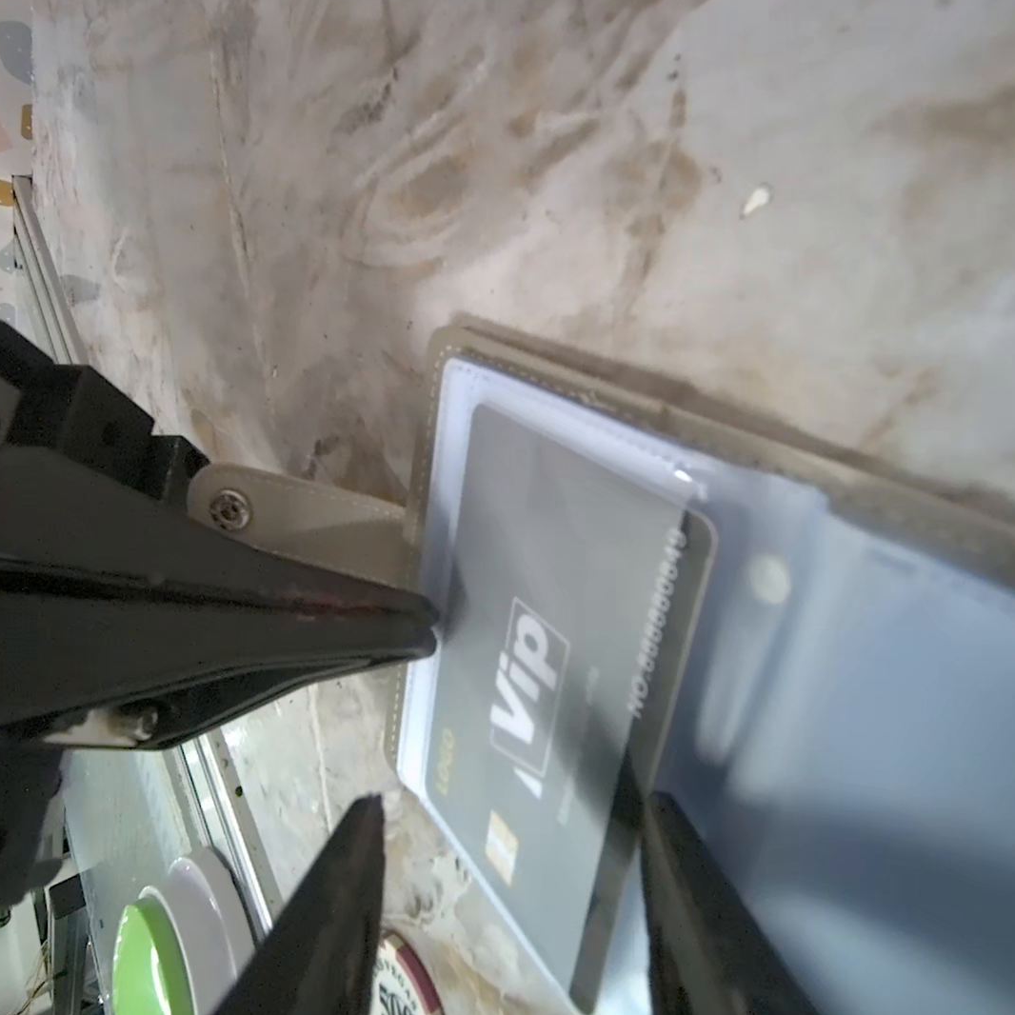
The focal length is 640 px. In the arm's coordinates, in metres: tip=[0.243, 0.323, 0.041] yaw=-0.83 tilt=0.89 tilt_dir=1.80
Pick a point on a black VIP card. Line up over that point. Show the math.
Black VIP card: pixel (578, 571)
Spot straight below the gripper: (571, 799)
Error right in the picture ≈ 0.001 m
Error up in the picture ≈ 0.034 m
Picture right, in the arm's axes = (cos(yaw), sin(yaw)) = (cos(-0.83), sin(-0.83)) = (0.675, -0.738)
Picture up, in the arm's axes = (-sin(yaw), cos(yaw)) = (0.738, 0.675)
Move = error right * picture right + error up * picture up = 0.001 * (0.675, -0.738) + 0.034 * (0.738, 0.675) = (0.026, 0.022) m
Goal = tip + move = (0.243, 0.323) + (0.026, 0.022) = (0.269, 0.345) m
Length of the move = sqrt(0.026^2 + 0.022^2) = 0.034 m
Lined up before the move (within 0.02 m)? 0.034 >= 0.02, so no
